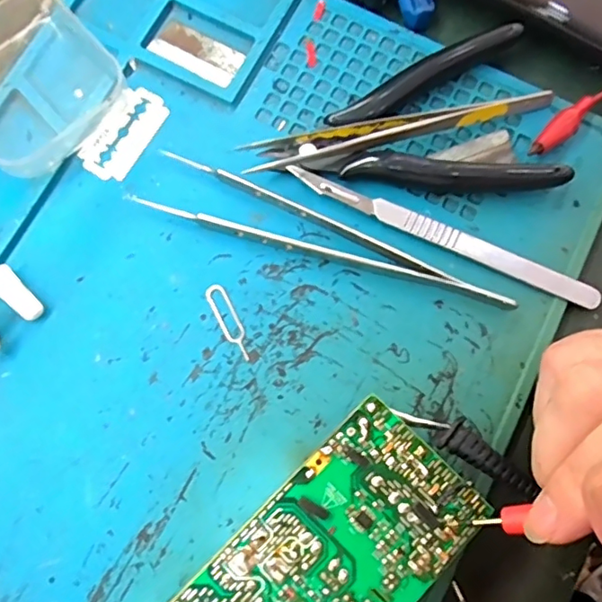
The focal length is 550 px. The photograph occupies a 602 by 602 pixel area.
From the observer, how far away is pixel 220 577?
6.88 inches

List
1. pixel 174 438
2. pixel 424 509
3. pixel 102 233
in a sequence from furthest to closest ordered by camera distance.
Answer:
1. pixel 102 233
2. pixel 174 438
3. pixel 424 509

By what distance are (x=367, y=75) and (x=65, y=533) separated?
0.725ft

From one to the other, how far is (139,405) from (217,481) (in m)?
0.042

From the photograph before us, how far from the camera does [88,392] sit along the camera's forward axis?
213mm

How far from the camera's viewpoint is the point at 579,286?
0.715 ft

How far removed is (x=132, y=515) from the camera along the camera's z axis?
202 millimetres

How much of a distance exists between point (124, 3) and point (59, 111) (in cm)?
6.0

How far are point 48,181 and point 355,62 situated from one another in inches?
5.47

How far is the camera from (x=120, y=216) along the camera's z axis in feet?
0.756

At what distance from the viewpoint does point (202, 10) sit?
25.0 cm

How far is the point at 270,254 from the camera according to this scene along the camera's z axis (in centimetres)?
22.6

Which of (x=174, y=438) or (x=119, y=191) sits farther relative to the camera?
(x=119, y=191)

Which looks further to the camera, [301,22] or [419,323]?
[301,22]

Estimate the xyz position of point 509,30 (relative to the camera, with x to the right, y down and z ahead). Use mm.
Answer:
(88, -113, 236)

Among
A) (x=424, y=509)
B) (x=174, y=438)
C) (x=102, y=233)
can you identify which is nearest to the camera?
(x=424, y=509)

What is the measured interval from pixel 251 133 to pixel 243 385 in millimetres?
107

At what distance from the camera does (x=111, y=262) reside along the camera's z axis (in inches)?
8.89

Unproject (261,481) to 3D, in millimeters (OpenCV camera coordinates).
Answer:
(-15, 68, 204)

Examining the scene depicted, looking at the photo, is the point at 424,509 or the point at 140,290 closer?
the point at 424,509

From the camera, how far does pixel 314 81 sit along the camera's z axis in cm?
24.5

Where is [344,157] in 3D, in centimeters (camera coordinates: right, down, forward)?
(1.8, -5.8, 22.8)

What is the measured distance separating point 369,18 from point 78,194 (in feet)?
0.485
